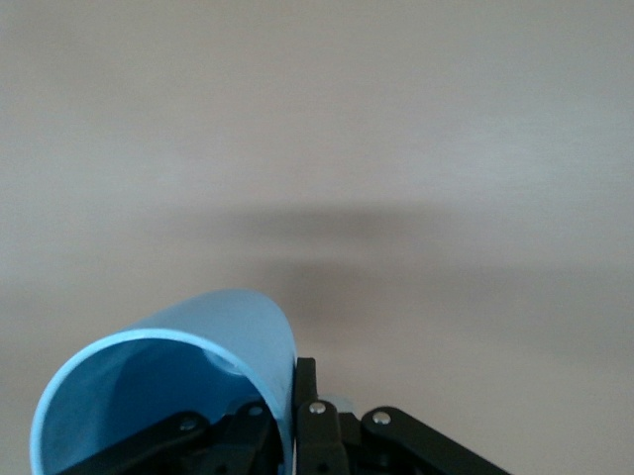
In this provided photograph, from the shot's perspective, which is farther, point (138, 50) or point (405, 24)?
point (138, 50)

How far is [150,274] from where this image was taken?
41.5 cm

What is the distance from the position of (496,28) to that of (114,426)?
35.4cm

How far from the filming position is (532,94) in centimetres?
29.4

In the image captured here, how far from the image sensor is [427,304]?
335 mm

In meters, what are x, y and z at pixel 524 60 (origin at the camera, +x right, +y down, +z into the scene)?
(0.158, -0.137, 0.292)

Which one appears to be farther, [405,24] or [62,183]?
[62,183]

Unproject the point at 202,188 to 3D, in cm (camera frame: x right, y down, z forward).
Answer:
(-11.7, -5.1, 38.4)

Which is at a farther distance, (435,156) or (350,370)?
(350,370)

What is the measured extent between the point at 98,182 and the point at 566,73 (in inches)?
17.89

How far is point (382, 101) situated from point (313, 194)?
0.100m

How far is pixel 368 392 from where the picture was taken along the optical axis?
36.0 centimetres

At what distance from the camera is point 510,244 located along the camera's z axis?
31.2 centimetres

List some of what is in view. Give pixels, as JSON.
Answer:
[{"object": "cup", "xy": [198, 346]}]

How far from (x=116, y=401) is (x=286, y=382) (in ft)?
0.242

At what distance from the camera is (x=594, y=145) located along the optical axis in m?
0.286

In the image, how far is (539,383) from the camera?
0.317 meters

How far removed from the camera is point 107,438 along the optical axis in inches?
5.76
